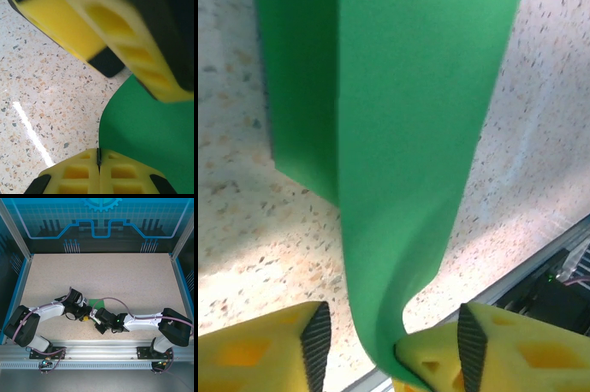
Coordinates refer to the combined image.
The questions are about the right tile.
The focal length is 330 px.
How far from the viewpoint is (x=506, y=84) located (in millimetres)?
163

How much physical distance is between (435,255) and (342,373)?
3.39 inches

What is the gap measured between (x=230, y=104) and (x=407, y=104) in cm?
5.3

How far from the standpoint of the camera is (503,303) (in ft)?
1.239

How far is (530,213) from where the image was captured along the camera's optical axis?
0.295 metres

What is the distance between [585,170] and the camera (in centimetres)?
36.3

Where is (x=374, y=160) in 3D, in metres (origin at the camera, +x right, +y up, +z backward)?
(-0.006, 0.011, -0.107)

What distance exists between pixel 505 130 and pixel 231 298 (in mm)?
155

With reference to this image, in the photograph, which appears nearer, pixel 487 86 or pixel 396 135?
pixel 396 135

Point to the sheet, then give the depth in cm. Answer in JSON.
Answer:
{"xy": [397, 119], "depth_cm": 10.8}

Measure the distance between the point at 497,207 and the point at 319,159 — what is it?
0.170 metres

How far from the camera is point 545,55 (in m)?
0.176

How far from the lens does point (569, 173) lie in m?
0.322

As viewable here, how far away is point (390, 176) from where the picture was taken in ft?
0.384

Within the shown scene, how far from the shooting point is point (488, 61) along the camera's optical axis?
0.138 m

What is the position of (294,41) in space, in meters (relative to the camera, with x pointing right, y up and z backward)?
(-0.023, 0.036, -0.076)

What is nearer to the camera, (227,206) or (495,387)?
(495,387)
